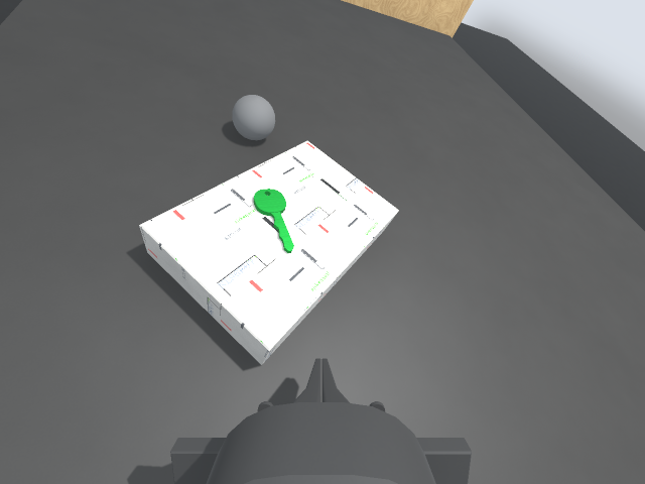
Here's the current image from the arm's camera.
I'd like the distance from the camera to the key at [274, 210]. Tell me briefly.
Approximately 19.0 cm.
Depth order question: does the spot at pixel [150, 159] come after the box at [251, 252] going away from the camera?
yep
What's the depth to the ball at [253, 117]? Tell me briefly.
Close to 24.7 cm.
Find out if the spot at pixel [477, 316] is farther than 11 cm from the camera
yep
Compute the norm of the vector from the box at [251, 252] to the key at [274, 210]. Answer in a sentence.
The distance is about 3.5 cm.
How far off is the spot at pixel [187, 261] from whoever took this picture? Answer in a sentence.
The camera is 15.6 cm from the spot at pixel [187, 261].
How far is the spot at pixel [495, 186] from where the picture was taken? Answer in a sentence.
The spot at pixel [495, 186] sits about 36.6 cm away.
